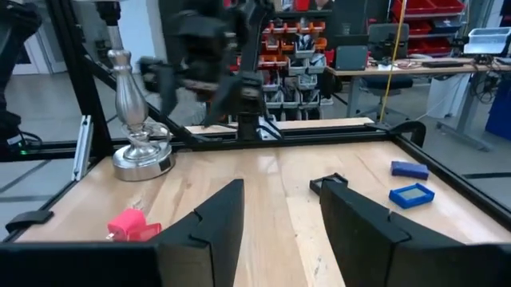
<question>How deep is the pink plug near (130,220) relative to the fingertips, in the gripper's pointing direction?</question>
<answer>203 mm</answer>
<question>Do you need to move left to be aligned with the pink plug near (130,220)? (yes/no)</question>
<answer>yes</answer>
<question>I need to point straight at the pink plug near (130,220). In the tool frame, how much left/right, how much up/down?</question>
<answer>left: 188 mm, down: 171 mm</answer>
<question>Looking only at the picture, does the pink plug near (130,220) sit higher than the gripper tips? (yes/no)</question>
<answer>no</answer>
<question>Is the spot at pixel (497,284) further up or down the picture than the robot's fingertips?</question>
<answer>down</answer>
